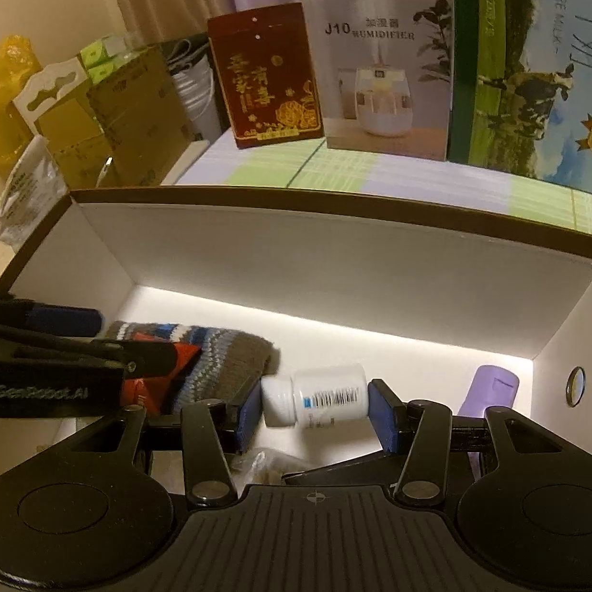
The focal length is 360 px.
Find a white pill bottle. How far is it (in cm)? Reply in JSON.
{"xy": [316, 396], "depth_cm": 13.3}
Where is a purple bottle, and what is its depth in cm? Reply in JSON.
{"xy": [491, 391], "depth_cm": 17.5}
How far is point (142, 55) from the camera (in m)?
0.761
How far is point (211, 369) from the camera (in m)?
0.214
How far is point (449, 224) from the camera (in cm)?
14.3
